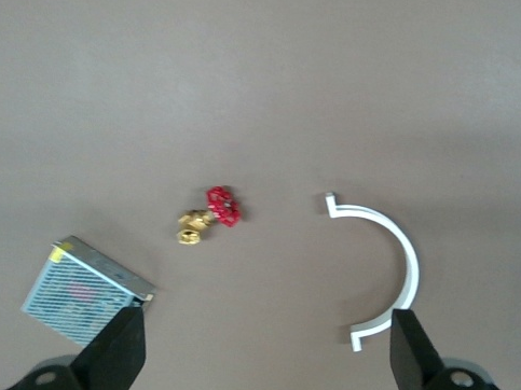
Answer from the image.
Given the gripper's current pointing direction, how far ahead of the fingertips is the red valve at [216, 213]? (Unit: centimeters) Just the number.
31.0
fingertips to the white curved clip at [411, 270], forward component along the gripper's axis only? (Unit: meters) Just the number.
0.323
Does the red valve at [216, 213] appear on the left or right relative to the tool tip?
left
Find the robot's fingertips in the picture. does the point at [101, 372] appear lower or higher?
lower
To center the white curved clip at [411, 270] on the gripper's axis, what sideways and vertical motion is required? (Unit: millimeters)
149 to the right, 81 down
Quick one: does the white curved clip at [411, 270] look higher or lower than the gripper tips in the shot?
higher
